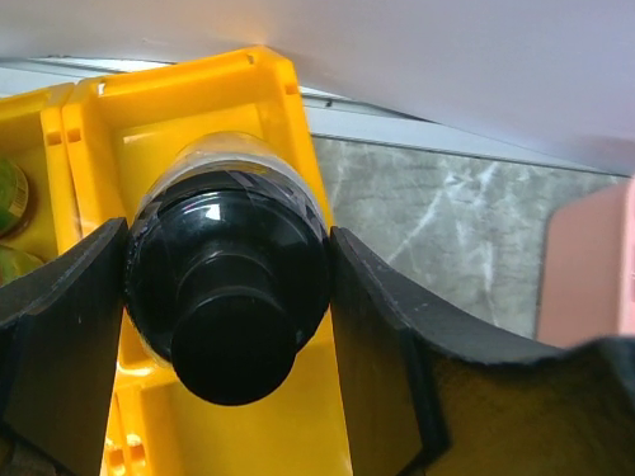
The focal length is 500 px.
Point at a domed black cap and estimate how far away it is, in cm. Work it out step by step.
Location: (235, 345)
Opposite edges: (234, 253), (234, 404)
Apparent size = 404 - 253 = 151 px
Real size: about 3.2 cm
Distance from the camera = focal length * real size / apparent size = 500 * 3.2 / 151 = 10.6 cm
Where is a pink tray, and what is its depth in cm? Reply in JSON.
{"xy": [602, 287], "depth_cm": 25.8}
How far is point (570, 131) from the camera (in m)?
0.322
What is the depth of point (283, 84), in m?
0.261
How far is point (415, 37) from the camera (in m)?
0.258
